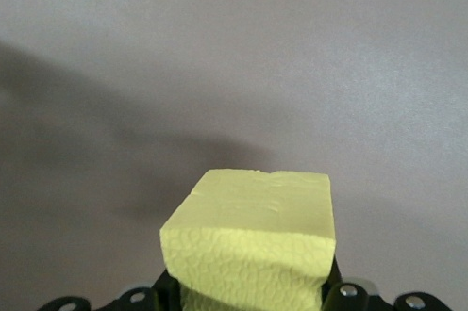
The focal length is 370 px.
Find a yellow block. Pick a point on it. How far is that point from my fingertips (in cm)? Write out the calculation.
Where the fingertips would meet: pixel (256, 256), depth ≈ 16.4 cm
Yellow block: pixel (247, 244), depth ≈ 11.9 cm
Ahead = object depth - fingertip depth = 11.9 - 16.4 = -4.5 cm
Right of the fingertips ≈ 0.0 cm
Down from the fingertips ≈ -2.0 cm
Total distance = √(ahead² + right² + down²) = √((-4.5)² + 0.0² + (-2.0)²) = 4.9 cm
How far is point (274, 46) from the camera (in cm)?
26.7
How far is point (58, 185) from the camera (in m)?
0.273
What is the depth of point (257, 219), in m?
0.126
